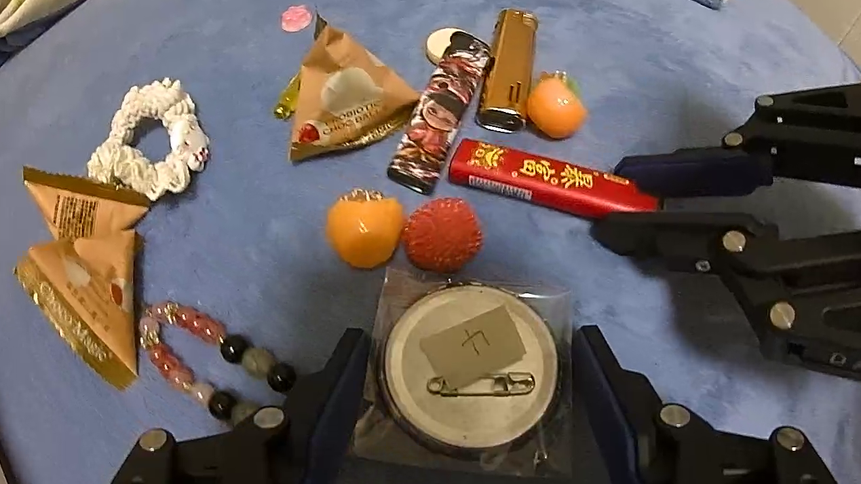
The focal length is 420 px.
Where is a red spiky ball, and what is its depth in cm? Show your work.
Location: (440, 236)
Edges: (406, 253), (478, 220)
Span in the image = sqrt((478 - 406)^2 + (253 - 220)^2) = 79 px
True span ≈ 2.5 cm
Distance from the camera = focal length * true span / span in the image = 420 * 2.5 / 79 = 13.3 cm
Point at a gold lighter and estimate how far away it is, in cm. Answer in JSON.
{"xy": [504, 96], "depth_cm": 16.4}
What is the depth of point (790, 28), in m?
0.252
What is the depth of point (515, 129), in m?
0.165
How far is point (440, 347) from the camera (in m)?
0.112
